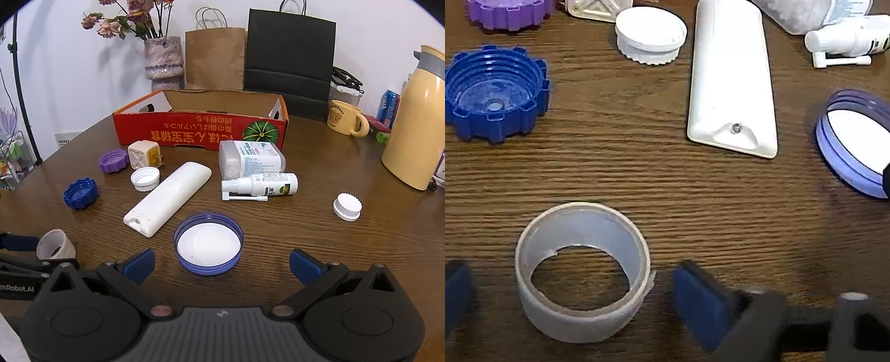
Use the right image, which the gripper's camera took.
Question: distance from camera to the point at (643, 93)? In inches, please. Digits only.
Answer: 9.3

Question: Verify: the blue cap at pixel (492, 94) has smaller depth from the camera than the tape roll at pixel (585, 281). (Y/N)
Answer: N.

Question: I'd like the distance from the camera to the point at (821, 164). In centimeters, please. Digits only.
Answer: 23.2

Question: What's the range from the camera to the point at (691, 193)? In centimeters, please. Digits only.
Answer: 20.3

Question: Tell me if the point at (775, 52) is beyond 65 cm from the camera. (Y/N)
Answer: N.

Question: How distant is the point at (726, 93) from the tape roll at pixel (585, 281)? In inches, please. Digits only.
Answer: 4.6

